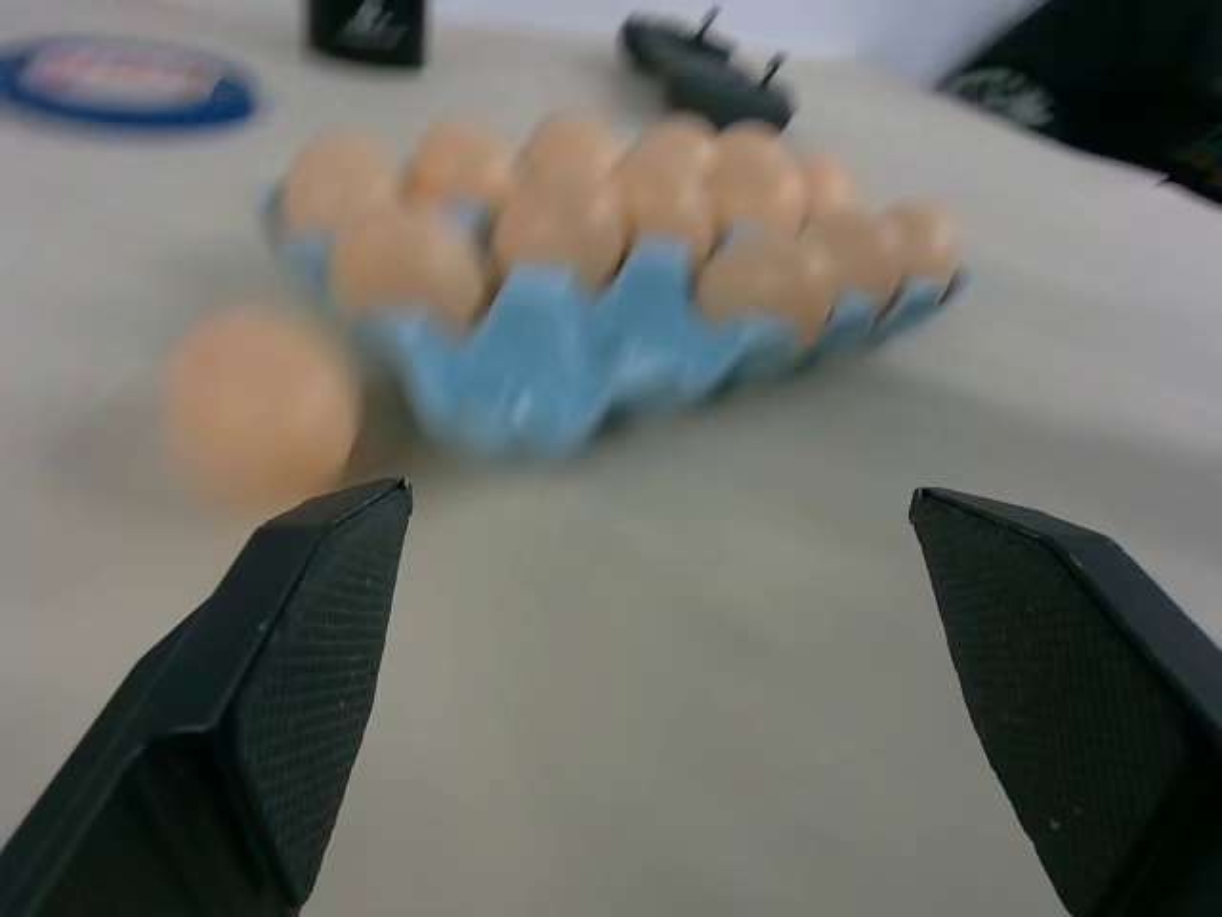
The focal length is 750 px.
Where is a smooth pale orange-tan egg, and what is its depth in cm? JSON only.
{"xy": [405, 258], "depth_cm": 19.6}
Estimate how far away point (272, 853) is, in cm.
6.3
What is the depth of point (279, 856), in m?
0.063
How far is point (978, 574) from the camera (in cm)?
8.6
